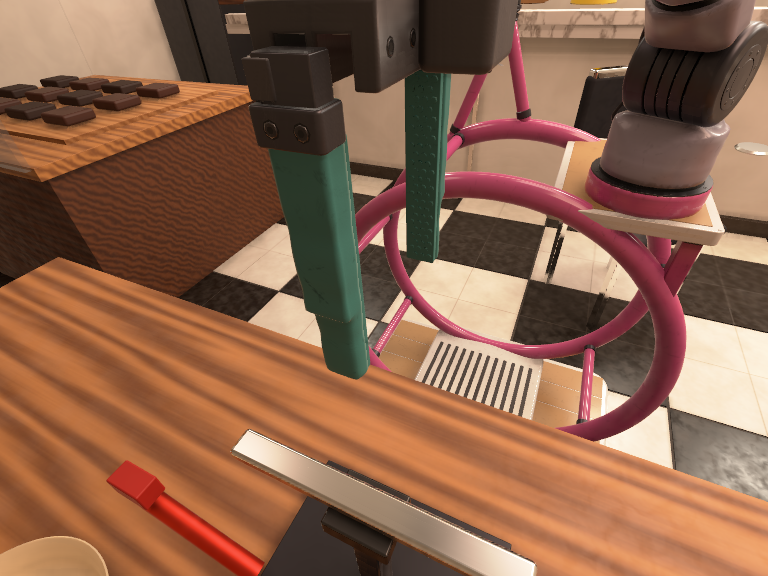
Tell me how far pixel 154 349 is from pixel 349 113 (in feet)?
8.880

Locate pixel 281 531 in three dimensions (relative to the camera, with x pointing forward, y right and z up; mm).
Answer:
(472, -124, -294)

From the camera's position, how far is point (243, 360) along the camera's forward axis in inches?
26.97

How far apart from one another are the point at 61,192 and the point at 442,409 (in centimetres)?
168.2

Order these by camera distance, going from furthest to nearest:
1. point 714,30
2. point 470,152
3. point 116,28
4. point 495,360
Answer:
point 116,28
point 470,152
point 495,360
point 714,30

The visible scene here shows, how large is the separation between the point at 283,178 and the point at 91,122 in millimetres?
2176

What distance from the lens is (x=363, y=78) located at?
0.323 feet

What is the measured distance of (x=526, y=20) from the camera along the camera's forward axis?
2.111m

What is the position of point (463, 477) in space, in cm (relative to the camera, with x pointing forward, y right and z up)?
(51.3, 10.4, -24.9)

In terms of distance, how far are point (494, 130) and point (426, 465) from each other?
0.782 meters

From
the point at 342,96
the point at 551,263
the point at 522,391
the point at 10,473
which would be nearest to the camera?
the point at 10,473

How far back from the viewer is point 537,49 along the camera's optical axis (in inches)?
88.83

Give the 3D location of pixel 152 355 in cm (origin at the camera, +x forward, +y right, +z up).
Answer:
(70.3, -41.6, -12.1)

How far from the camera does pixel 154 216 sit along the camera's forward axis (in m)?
1.856

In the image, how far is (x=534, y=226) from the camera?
2506 millimetres

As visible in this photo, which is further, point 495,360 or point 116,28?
point 116,28

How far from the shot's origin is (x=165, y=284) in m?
2.000

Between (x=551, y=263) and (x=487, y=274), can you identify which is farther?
(x=487, y=274)

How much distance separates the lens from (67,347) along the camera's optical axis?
0.727m

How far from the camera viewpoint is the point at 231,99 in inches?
81.34

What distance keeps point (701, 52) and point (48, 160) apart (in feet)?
6.198

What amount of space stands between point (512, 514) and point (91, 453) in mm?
583

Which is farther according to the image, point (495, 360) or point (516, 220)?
point (516, 220)
